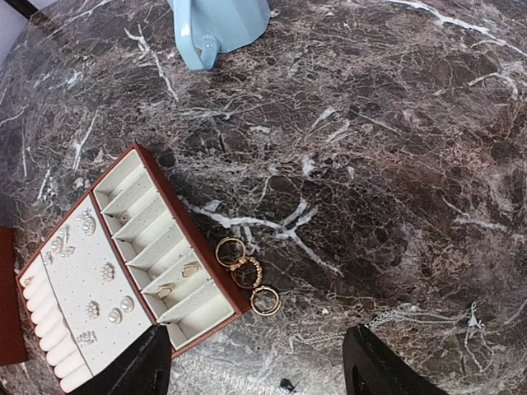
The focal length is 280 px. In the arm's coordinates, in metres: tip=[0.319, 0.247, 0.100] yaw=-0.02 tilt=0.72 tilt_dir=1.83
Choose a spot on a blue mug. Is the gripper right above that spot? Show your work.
Blue mug: at (211, 26)
Going straight down, the gripper lands at: (288, 307)
Error right in the image ≈ -0.049 m
Error up in the image ≈ 0.211 m
Image right, in the arm's axes = (cos(yaw), sin(yaw)) = (cos(-0.02), sin(-0.02)) = (1.000, -0.020)
Image up, in the arm's axes = (-sin(yaw), cos(yaw)) = (0.020, 1.000)
Move = error right × image right + error up × image up = -0.049 × (1.000, -0.020) + 0.211 × (0.020, 1.000) = (-0.045, 0.212) m
New position = tip + move = (0.319, 0.247) + (-0.045, 0.212) = (0.274, 0.459) m
Distance to move = √((-0.045)² + 0.212²) = 0.217 m
Lined up (within 0.02 m)? 0.217 ≥ 0.02, so no
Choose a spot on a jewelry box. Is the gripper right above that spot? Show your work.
Jewelry box: at (127, 265)
Going straight down, the gripper lands at: (288, 307)
Error right in the image ≈ -0.115 m
Error up in the image ≈ 0.025 m
Image right, in the arm's axes = (cos(yaw), sin(yaw)) = (cos(-0.02), sin(-0.02)) = (1.000, -0.020)
Image up, in the arm's axes = (-sin(yaw), cos(yaw)) = (0.020, 1.000)
Move = error right × image right + error up × image up = -0.115 × (1.000, -0.020) + 0.025 × (0.020, 1.000) = (-0.115, 0.027) m
New position = tip + move = (0.319, 0.247) + (-0.115, 0.027) = (0.204, 0.274) m
Distance to move = √((-0.115)² + 0.027²) = 0.118 m
Lined up (within 0.02 m)? 0.118 ≥ 0.02, so no
